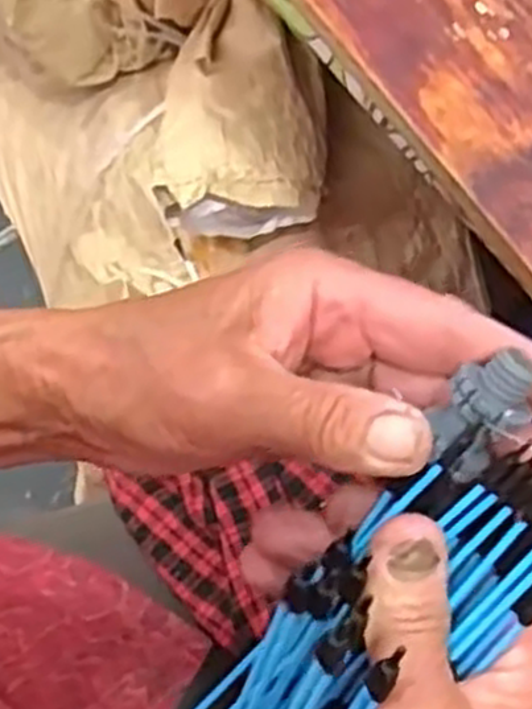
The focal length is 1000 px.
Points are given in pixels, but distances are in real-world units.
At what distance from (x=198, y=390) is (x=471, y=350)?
77 mm

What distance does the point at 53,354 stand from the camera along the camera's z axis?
0.977 feet

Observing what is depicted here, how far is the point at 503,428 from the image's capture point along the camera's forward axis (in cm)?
26.1

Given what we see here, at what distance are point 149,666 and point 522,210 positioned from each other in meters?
0.290

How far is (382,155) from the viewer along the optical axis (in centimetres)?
71.6

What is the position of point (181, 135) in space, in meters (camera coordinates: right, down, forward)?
(-0.055, -0.146, 0.691)

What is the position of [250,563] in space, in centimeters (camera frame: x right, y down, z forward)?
(-0.5, 6.6, 31.3)

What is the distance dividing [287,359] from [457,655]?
9.7 cm

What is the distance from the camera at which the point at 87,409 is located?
0.950ft

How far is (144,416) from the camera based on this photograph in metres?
0.276

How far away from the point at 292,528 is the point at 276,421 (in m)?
0.048

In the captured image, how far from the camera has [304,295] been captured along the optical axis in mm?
282

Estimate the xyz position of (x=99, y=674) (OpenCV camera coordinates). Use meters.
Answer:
(-0.081, 0.157, 0.490)

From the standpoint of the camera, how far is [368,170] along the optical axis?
724 millimetres

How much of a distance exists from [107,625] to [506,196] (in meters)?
0.286

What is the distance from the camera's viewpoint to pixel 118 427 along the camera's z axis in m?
0.283

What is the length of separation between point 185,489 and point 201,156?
26.0 cm

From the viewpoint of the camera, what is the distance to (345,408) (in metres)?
0.273
